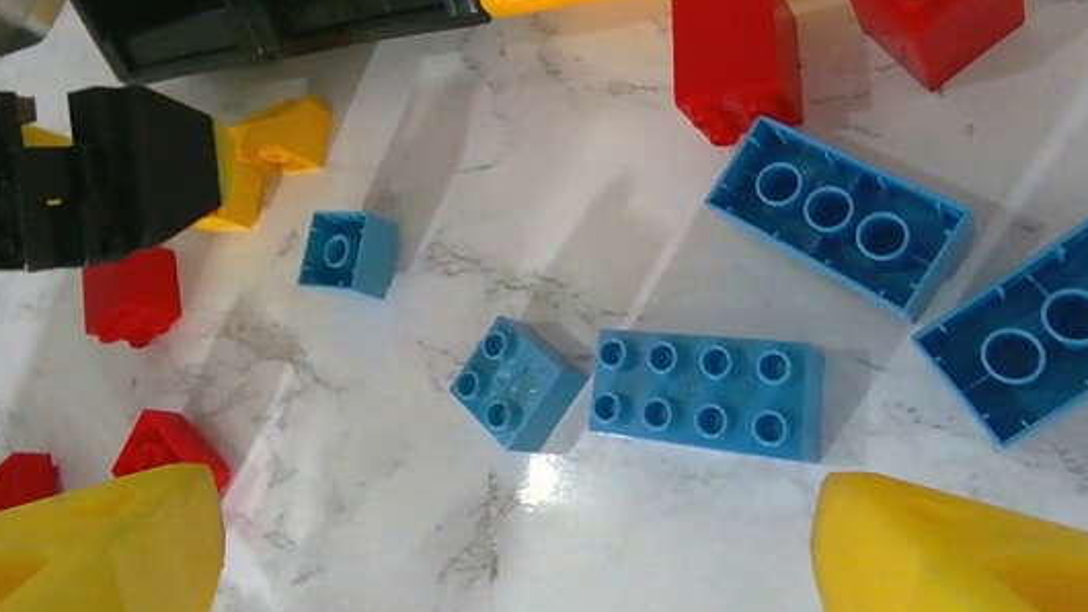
<question>Is the small blue lego at pixel column 352, row 253 closer to the camera than the blue brick at pixel column 885, row 235? Answer closer if so, farther if not.</question>
<answer>Farther</answer>
<question>Does the small blue lego at pixel column 352, row 253 have a width smaller than 24 millimeters?</question>
<answer>No</answer>
<question>To put the small blue lego at pixel column 352, row 253 where the blue brick at pixel column 885, row 235 is, should it go right or left in the photo?</question>
<answer>Right</answer>
